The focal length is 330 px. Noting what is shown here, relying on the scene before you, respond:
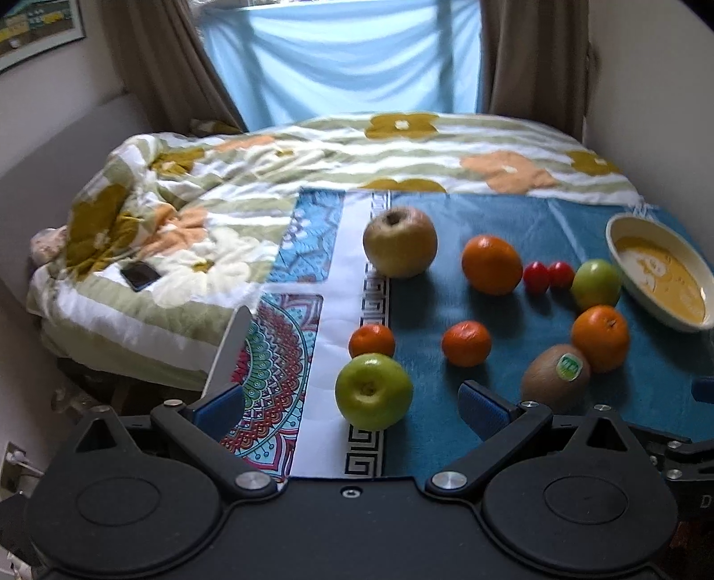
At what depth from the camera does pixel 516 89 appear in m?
1.14

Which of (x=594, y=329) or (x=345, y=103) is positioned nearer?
(x=594, y=329)

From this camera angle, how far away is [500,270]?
27.7 centimetres

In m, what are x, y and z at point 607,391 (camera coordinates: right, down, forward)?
(0.222, 0.071, 0.220)

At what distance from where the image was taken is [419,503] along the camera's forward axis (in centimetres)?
5.7

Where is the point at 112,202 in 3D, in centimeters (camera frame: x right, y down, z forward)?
(-69.1, -31.1, 74.5)

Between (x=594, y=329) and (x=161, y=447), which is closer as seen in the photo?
(x=161, y=447)

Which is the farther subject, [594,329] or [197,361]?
[197,361]

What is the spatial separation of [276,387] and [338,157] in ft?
3.03

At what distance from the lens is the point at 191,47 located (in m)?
1.06

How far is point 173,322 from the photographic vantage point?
601 millimetres

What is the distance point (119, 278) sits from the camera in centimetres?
69.9

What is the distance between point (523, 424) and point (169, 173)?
1.23 meters

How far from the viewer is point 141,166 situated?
81.3cm

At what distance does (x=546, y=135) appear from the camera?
40.30 inches

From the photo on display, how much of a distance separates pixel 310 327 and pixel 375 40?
5.079ft

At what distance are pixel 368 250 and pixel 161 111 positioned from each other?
170.0 centimetres
